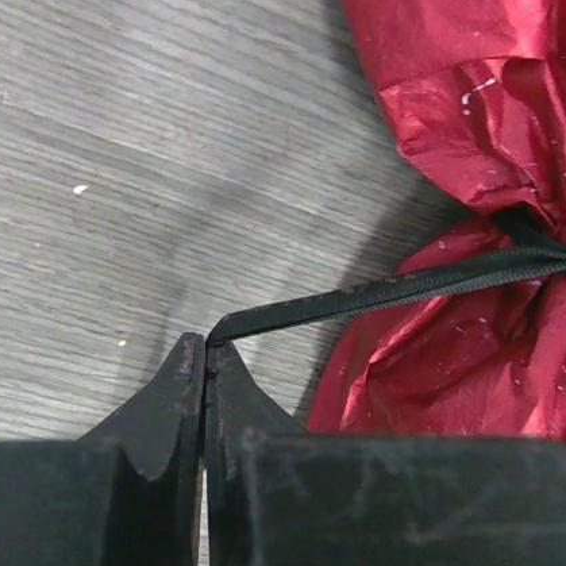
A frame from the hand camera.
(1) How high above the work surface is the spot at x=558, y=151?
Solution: About 4.5 centimetres
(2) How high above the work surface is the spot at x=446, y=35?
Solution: About 3.4 centimetres
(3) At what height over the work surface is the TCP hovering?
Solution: About 2.3 centimetres
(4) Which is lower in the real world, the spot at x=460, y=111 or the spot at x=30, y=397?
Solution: The spot at x=30, y=397
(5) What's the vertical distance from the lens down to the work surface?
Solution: About 15.7 centimetres
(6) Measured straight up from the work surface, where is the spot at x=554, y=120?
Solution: About 4.5 centimetres
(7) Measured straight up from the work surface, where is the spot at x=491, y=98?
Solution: About 3.8 centimetres
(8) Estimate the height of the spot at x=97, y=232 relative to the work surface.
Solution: About 0.0 centimetres
